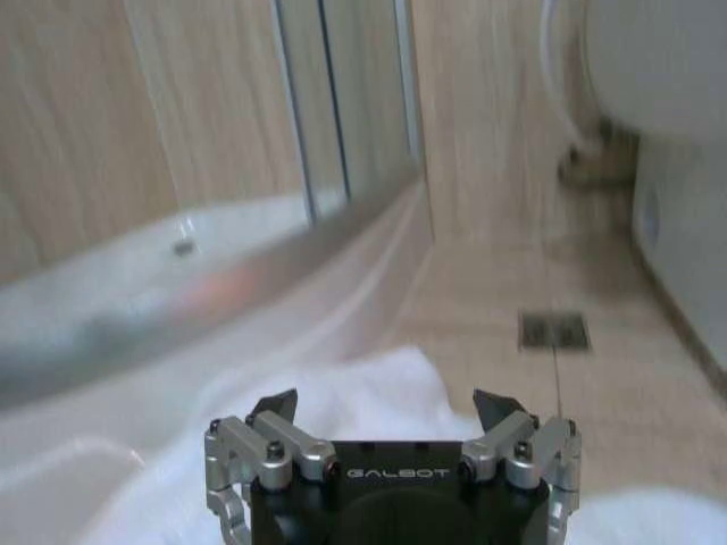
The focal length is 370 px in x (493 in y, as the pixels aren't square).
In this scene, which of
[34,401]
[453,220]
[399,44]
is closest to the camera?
[34,401]

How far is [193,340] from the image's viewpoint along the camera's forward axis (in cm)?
47.9

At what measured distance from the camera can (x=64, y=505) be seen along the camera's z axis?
44.0cm

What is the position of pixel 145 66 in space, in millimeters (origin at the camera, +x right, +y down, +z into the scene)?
(-691, -491, 1147)

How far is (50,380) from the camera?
16.71 inches

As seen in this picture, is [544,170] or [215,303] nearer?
[215,303]

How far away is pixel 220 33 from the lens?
1.058m

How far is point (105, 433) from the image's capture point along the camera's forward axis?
1.464 feet

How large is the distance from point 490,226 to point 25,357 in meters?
0.908

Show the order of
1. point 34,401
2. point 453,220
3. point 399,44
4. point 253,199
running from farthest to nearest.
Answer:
point 253,199
point 453,220
point 399,44
point 34,401

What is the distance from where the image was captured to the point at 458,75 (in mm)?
886

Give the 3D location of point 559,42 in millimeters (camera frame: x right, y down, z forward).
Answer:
(412, -376, 789)

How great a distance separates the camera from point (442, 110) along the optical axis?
920mm

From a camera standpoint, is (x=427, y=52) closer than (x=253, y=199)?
Yes

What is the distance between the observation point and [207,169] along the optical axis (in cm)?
118.8

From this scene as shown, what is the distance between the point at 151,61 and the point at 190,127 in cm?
18.3

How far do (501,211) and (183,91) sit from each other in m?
0.979

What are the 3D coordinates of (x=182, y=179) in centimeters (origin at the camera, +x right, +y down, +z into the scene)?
(-61.5, -24.1, 122.4)

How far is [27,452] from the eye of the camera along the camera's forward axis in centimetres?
42.6

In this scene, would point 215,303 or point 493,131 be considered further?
point 493,131

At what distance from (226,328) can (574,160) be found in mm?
786

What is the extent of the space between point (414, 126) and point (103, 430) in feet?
2.558

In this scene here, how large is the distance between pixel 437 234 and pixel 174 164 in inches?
34.42
